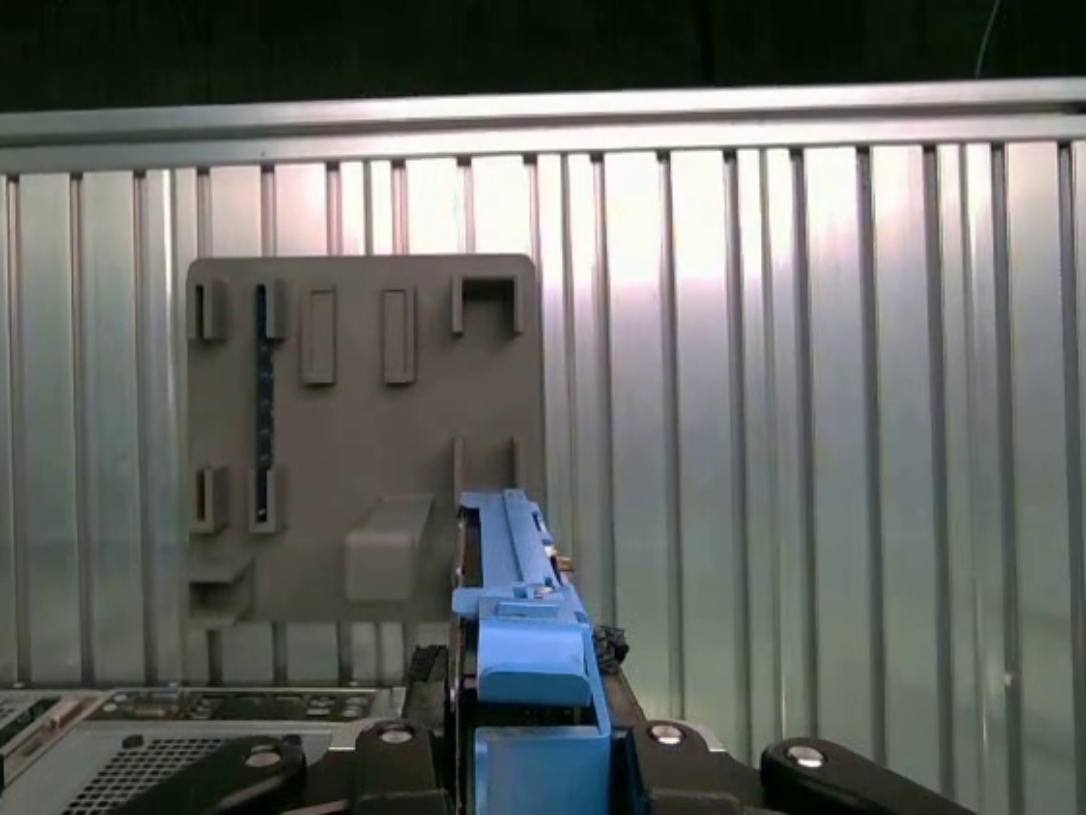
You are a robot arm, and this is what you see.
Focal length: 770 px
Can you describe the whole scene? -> A black gripper at the bottom of the photo holds a blue plastic part in front of a grooved metal surface. A grey plate with raised slots and brackets sits to the left of centre, and one pair of slots holds a thin dark strip. Part of a light-coloured device with a mesh grille shows at the lower left.
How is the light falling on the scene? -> Bright glare near the top, with dark surroundings beyond
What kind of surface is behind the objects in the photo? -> It is a shiny, ribbed metal surface with long parallel grooves.
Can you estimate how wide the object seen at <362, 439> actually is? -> 210 mm
